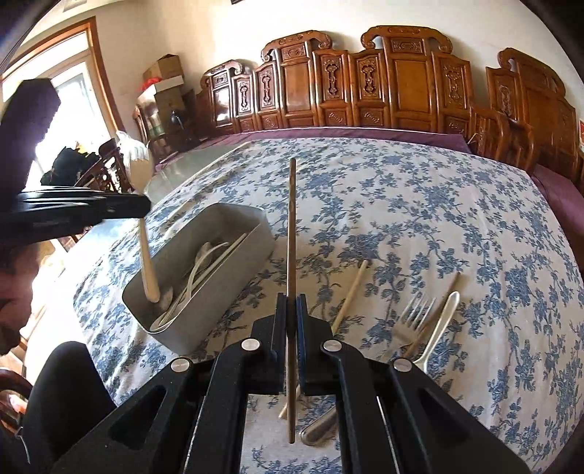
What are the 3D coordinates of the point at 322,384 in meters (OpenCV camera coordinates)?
(0.011, 0.047, 0.066)

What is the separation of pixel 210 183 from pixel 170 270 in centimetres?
31.0

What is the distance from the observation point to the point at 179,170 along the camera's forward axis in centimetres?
76.4

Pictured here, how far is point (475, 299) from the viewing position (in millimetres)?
182

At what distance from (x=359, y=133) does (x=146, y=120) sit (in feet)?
5.903

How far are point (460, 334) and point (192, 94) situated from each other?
2401 millimetres

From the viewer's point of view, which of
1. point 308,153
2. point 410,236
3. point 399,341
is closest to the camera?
point 399,341

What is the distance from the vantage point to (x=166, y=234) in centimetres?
41.1

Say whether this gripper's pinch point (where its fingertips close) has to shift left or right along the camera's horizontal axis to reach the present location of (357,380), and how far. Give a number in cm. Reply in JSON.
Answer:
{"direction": "right", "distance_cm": 2.0}

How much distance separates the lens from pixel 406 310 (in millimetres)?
202

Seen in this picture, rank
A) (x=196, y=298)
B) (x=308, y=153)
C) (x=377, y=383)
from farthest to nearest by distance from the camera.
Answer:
(x=308, y=153)
(x=196, y=298)
(x=377, y=383)

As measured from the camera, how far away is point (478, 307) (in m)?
0.174

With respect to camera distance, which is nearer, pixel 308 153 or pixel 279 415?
pixel 279 415

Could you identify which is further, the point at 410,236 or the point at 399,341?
the point at 410,236

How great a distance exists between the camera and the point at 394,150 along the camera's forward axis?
49.9cm

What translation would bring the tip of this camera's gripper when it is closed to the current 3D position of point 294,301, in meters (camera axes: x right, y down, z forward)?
(0.001, -0.007, -0.012)

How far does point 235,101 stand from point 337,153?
1395 millimetres

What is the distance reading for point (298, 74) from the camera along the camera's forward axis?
1.121 metres

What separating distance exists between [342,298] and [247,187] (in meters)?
0.334

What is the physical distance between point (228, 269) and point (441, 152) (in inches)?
23.13

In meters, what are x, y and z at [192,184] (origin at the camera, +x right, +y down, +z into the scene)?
(-0.285, -0.181, 0.596)

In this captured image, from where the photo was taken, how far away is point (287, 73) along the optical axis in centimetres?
114.8

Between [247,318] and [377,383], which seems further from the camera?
[247,318]

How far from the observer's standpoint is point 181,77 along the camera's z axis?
1459 mm

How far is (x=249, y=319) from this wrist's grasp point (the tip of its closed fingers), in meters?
0.123

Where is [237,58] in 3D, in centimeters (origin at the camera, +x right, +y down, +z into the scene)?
(-41.0, -145.2, 124.4)

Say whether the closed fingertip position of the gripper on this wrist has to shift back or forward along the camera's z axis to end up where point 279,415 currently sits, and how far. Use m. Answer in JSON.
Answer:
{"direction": "forward", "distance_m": 0.024}
